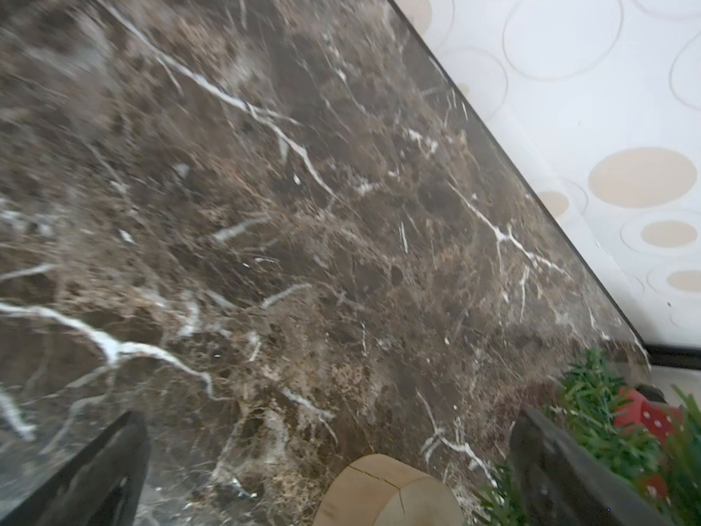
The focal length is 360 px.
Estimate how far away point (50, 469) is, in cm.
17.2
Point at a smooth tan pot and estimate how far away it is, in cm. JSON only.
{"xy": [384, 500], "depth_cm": 23.0}
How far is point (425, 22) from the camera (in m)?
0.41
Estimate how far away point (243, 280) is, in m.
0.24
